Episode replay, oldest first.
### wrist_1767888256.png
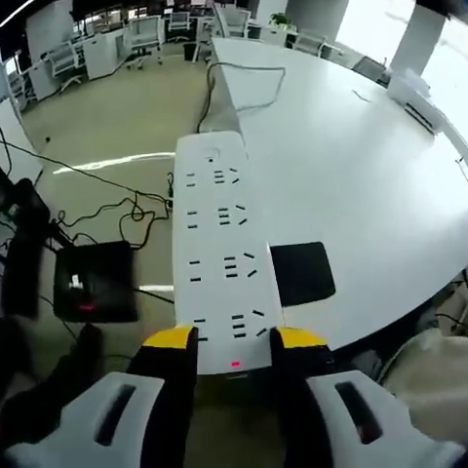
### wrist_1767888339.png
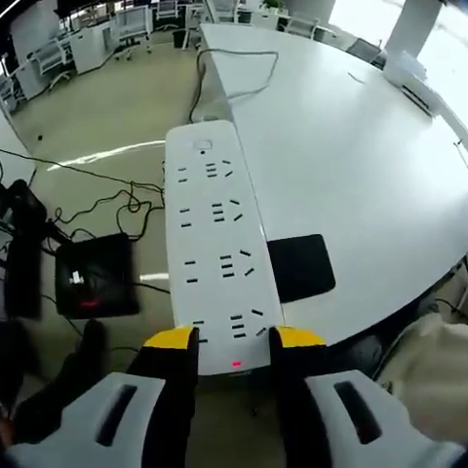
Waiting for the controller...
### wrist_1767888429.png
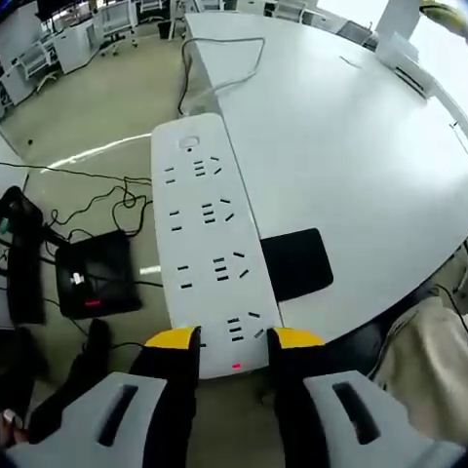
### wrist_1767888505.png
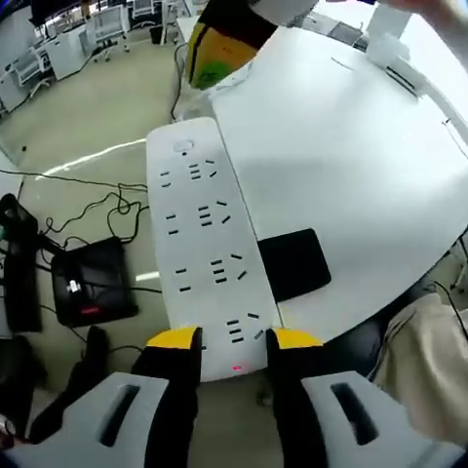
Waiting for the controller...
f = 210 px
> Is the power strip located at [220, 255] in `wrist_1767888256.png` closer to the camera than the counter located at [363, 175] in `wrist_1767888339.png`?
yes
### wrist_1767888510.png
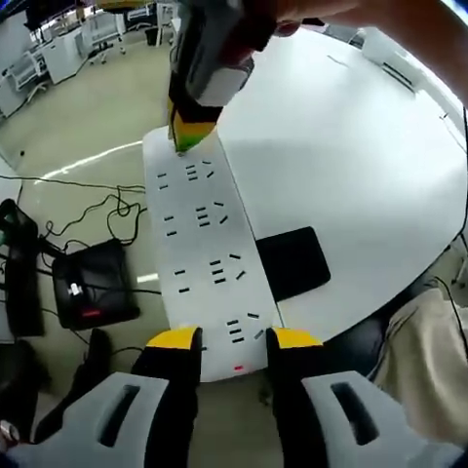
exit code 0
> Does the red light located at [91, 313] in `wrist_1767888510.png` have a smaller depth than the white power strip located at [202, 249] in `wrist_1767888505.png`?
no
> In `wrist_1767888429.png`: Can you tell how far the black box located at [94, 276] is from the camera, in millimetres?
approximately 767 millimeters
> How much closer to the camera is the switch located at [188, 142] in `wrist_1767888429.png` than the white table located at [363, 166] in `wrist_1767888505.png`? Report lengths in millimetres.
42 millimeters
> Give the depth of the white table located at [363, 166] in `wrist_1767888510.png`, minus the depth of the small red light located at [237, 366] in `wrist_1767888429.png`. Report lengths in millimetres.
95 millimeters
